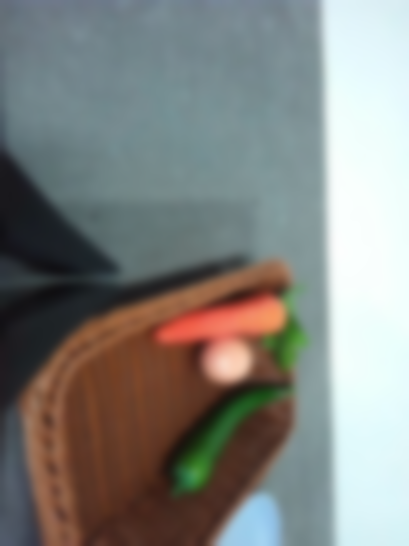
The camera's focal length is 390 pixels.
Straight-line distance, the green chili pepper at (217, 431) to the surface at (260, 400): 2.9 in.
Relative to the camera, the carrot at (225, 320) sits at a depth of 13.0 in.
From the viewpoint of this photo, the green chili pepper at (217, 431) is 13.4 in away.
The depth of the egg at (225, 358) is 13.2 in.
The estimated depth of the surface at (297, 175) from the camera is 23.1 in.
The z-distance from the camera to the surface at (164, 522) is 11.3 in.
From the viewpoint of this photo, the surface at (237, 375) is 13.7 in away.
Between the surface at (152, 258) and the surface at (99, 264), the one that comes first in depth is the surface at (99, 264).
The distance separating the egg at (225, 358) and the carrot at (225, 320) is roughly 1.3 in.
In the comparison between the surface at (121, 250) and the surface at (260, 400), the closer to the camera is the surface at (121, 250).
